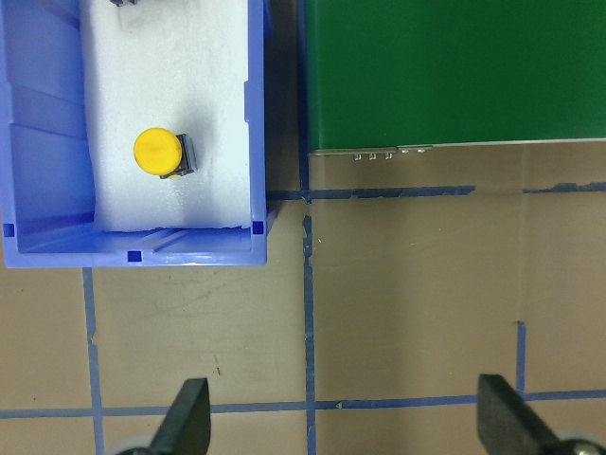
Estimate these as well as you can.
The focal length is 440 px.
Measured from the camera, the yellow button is 14.2 inches away.
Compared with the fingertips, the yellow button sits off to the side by 5.3 inches to the left.
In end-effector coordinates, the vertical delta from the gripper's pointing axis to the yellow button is 3.8 inches up.
